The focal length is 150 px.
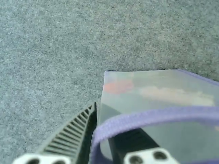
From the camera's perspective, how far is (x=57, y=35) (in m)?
0.29

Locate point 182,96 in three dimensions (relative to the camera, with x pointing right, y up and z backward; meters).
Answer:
(0.120, -0.022, -0.251)

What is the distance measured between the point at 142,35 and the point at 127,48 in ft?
0.12

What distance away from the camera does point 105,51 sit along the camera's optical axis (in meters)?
0.28

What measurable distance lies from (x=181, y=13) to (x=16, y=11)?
1.029ft

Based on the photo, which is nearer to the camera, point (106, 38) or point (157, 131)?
point (157, 131)

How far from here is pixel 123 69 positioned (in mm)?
276

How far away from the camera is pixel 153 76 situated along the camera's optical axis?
0.27 metres

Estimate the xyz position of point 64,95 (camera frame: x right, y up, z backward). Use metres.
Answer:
(-0.079, -0.024, -0.276)

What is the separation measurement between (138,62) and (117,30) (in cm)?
7.2

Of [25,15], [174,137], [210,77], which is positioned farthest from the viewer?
[25,15]

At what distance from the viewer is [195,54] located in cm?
27.3

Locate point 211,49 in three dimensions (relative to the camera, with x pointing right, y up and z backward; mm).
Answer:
(181, 59, -273)

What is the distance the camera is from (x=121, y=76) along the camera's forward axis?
271 mm

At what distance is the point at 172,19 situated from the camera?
28.3cm

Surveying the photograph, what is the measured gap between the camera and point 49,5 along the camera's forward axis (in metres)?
0.30

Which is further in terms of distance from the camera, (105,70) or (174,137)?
(105,70)

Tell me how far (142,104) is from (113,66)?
84 mm

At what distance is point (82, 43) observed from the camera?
286mm

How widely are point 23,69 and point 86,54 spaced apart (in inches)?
4.68

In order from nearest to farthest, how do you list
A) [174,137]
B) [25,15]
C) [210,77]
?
[174,137]
[210,77]
[25,15]

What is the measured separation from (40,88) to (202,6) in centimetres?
33.3
